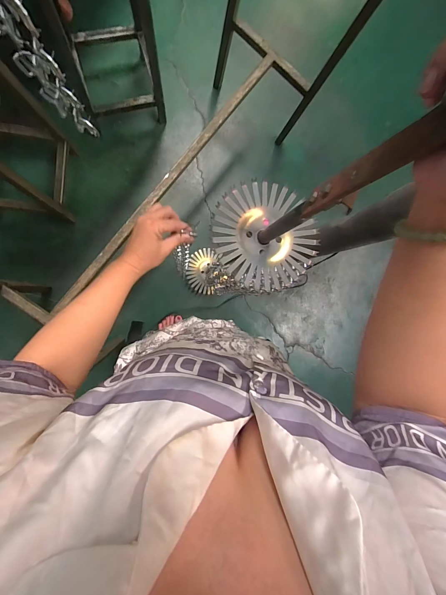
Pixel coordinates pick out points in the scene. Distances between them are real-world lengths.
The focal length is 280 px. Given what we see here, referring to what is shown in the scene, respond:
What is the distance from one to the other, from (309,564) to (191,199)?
4.219ft

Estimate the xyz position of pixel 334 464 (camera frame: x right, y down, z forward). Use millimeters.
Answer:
(85, 127, 216)

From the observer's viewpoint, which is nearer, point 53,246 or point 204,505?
point 204,505

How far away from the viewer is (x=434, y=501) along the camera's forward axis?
0.669 feet

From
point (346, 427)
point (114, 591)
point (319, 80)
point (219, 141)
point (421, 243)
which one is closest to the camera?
point (114, 591)

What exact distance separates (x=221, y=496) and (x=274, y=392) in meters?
0.09

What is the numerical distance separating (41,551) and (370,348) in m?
0.29

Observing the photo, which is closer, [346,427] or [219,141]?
[346,427]

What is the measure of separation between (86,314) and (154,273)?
93.1 cm

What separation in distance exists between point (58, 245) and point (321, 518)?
1.33 meters

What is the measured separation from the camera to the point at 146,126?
124.8cm

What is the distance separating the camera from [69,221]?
3.955 feet

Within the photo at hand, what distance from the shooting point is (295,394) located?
0.26 meters

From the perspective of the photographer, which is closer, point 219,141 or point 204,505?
point 204,505

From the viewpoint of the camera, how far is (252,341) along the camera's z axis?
0.38 meters

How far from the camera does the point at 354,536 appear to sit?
17.0 centimetres

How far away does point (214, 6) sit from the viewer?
128.5 cm

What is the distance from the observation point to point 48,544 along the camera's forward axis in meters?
0.15

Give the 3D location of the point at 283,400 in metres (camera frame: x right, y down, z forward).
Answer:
(0.054, 0.091, 0.251)

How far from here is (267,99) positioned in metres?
1.39

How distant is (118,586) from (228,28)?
1389 millimetres

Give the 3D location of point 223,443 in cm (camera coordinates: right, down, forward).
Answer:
(0.0, 11.5, 22.3)

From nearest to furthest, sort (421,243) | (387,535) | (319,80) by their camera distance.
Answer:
(387,535)
(421,243)
(319,80)
